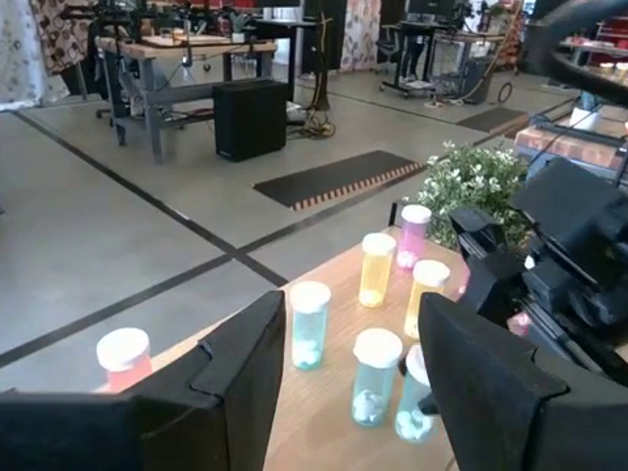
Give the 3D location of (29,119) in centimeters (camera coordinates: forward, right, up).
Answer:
(397.4, -265.3, 108.0)

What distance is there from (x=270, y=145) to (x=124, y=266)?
1.80 m

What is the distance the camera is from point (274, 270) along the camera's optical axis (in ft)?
6.86

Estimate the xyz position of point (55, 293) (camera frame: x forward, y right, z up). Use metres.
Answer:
(1.855, -1.127, -0.254)

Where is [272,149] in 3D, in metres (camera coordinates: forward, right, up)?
(3.563, -0.343, 0.717)

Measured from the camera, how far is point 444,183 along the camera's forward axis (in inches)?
22.32

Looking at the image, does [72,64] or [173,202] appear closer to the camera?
[173,202]

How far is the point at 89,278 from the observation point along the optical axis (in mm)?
1969

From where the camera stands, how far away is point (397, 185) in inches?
120.84

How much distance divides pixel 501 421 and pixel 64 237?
8.459 feet

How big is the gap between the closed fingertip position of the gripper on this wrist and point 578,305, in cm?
16.9

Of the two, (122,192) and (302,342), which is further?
(122,192)

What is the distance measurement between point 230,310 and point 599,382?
1823mm

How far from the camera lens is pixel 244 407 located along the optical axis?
0.219 ft

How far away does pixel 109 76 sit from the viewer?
333.6 cm

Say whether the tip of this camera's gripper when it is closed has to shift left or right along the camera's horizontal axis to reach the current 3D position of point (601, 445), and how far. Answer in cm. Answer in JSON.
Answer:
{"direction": "right", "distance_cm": 2.1}

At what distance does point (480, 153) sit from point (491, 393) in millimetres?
553

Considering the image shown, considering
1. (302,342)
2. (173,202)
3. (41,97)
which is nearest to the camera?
(302,342)

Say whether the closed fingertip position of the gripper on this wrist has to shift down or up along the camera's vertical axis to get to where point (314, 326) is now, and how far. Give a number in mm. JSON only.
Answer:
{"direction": "down", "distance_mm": 41}

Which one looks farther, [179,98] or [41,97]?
[41,97]

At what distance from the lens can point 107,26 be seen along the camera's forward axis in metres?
3.25

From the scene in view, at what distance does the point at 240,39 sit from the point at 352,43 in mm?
3102

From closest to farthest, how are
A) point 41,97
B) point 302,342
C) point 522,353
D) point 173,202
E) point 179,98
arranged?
1. point 522,353
2. point 302,342
3. point 173,202
4. point 179,98
5. point 41,97

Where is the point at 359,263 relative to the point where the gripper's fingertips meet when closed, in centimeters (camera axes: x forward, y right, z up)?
(31.8, 3.3, -0.8)

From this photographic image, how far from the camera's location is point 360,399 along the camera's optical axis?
0.849 ft

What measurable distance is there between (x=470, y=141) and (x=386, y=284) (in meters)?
4.00

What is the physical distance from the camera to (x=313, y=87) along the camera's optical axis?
16.114 feet
